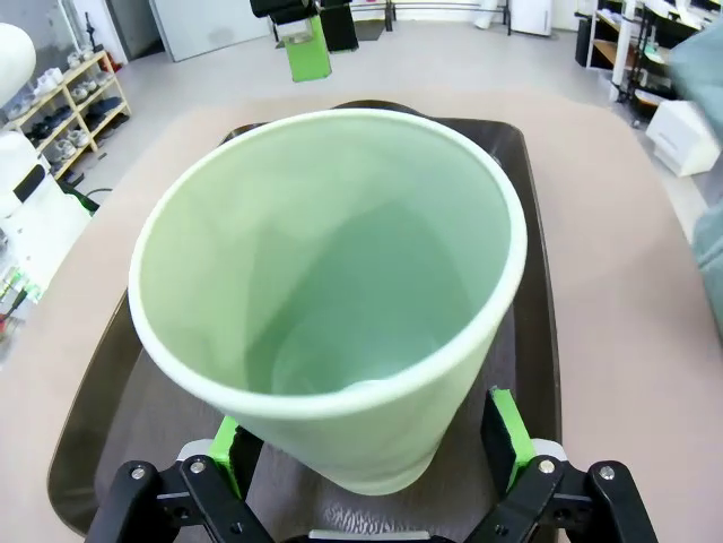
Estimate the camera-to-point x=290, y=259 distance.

12.2 centimetres.

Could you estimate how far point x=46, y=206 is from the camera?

43.2 centimetres.

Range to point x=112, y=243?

34.7 centimetres.

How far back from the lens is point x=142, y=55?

393.7 centimetres.

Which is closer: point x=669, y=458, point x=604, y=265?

Point x=669, y=458.

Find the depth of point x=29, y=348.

27.9 centimetres.

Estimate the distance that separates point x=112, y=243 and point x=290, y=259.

31.9 centimetres.

